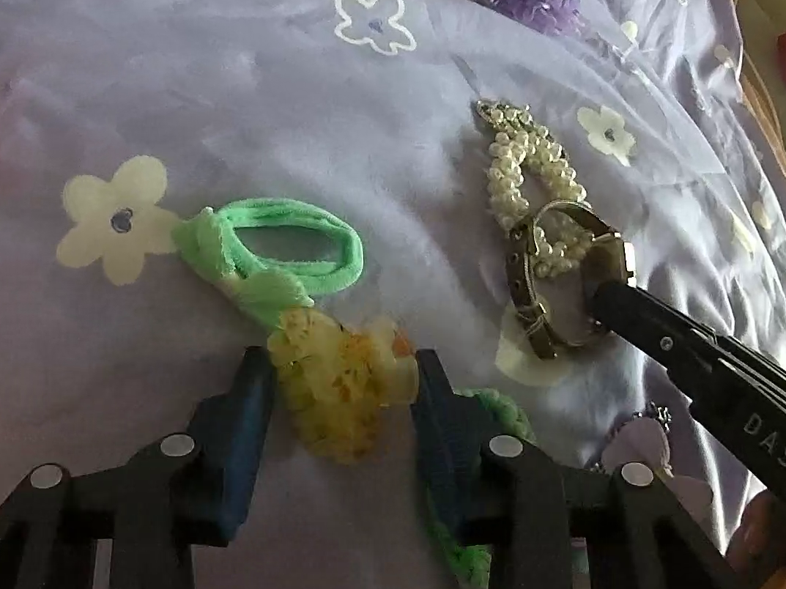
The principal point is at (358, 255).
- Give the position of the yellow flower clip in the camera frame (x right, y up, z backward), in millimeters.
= (0, -32, -109)
